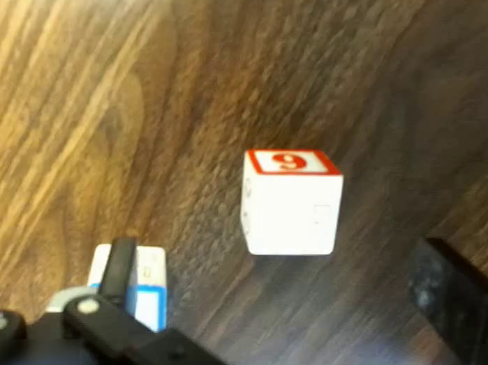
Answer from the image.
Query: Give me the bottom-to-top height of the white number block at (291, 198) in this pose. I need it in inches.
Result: 1.2 inches
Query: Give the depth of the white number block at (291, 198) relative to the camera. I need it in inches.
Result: 6.9 inches
